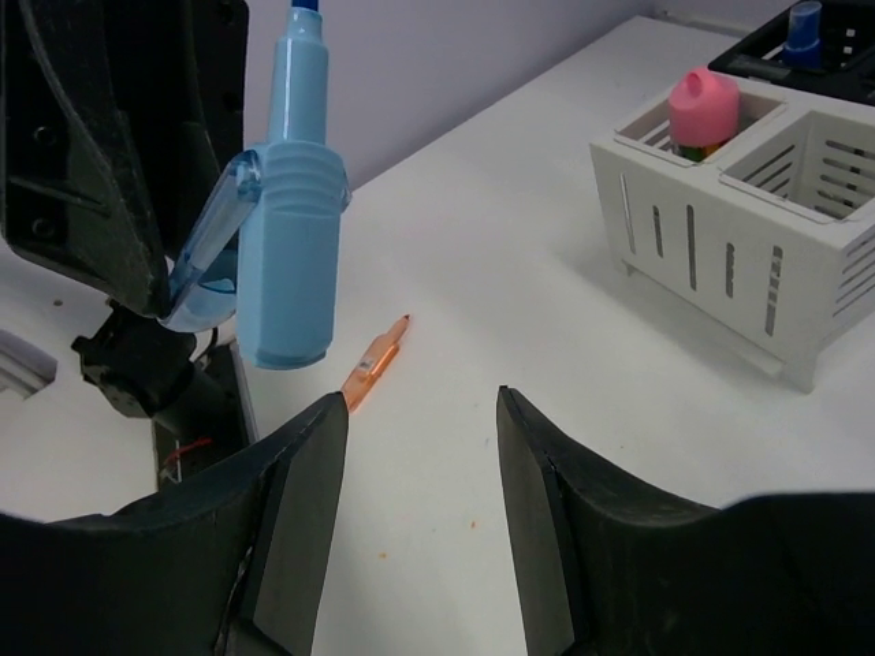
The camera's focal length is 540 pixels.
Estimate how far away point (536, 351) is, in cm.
45.8
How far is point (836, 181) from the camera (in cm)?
33.9
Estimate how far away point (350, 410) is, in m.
0.489
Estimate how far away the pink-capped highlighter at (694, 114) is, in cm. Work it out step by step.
Real size ~ 4.2 cm
Edge pixels: (669, 114), (738, 114)
Apparent size = 738 - 669 = 69 px
Depth = focal length * real size / apparent size = 540 * 4.2 / 69 = 32.9 cm
